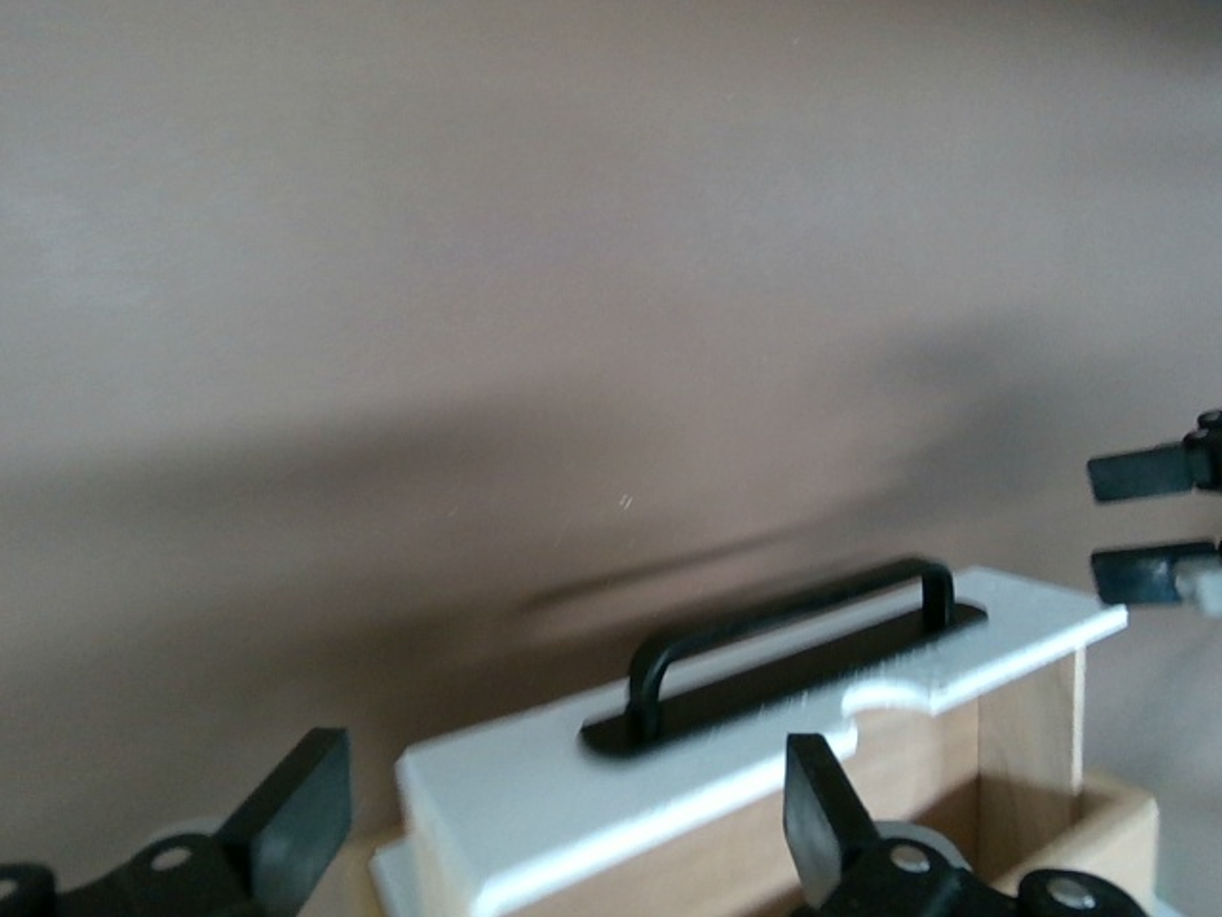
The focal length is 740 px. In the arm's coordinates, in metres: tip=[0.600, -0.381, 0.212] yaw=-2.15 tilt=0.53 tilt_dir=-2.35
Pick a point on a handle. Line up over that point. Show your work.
Handle: pixel (673, 644)
Going straight down, the gripper lands at: (366, 531)
Offset right in the image ≈ 0.085 m
Offset up in the image ≈ -0.030 m
Image right, in the arm's axes = (cos(yaw), sin(yaw)) = (cos(-2.15), sin(-2.15)) = (-0.547, -0.837)
Image up, in the arm's axes = (-sin(yaw), cos(yaw)) = (0.837, -0.547)
Move = offset right · image right + offset up · image up = 0.085 · (-0.547, -0.837) + (-0.030) · (0.837, -0.547) = (-0.072, -0.055) m
Target = tip + move = (0.600, -0.381) + (-0.072, -0.055) = (0.528, -0.436) m
Length of the move = √((-0.072)² + (-0.055)²) = 0.091 m
Lined up to begin with (within 0.02 m)? 0.091 ≥ 0.02, so no
